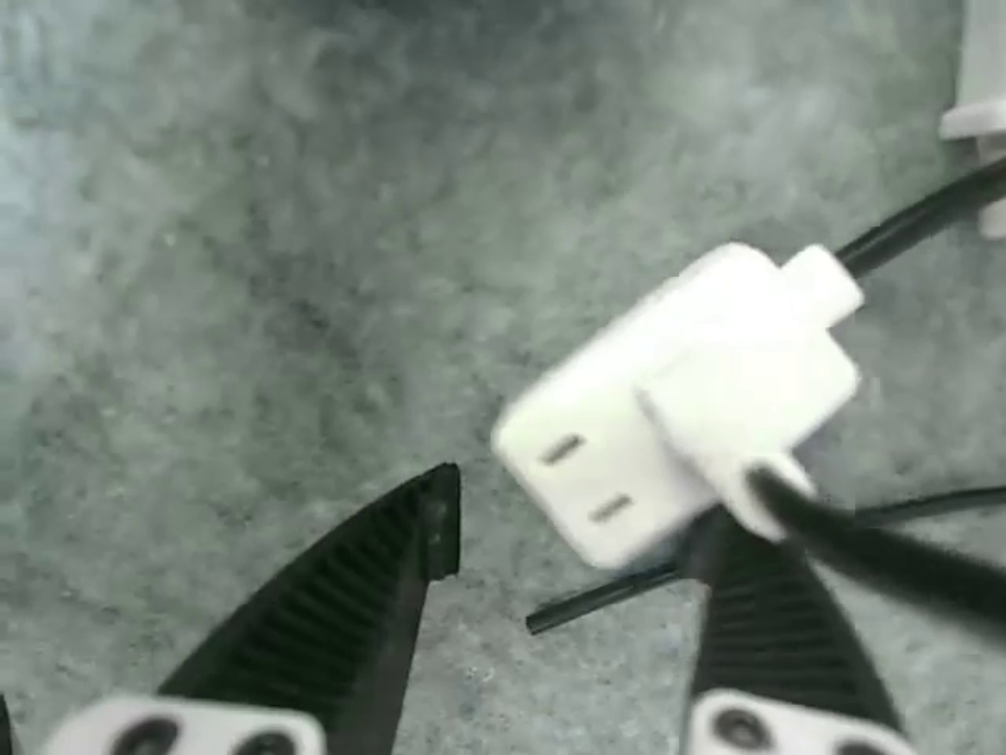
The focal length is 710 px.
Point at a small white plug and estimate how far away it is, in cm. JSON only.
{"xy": [605, 444], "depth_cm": 10.6}
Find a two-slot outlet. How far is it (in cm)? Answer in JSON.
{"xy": [574, 441], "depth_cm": 10.6}
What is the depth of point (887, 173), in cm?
11.1
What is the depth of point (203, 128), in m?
0.112
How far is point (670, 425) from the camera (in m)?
0.101
